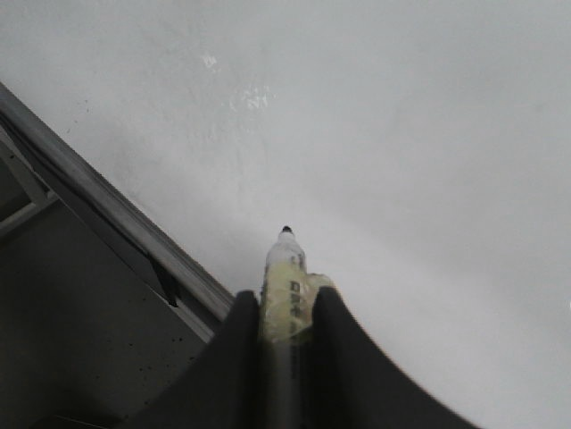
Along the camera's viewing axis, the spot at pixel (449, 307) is 24 centimeters out.
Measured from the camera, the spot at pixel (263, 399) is 9 centimeters away.
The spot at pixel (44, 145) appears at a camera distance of 37 centimeters.
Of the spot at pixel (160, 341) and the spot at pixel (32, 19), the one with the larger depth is the spot at pixel (160, 341).
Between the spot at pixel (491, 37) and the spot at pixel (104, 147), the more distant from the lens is the spot at pixel (104, 147).
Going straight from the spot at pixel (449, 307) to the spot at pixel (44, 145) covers 33 centimeters.
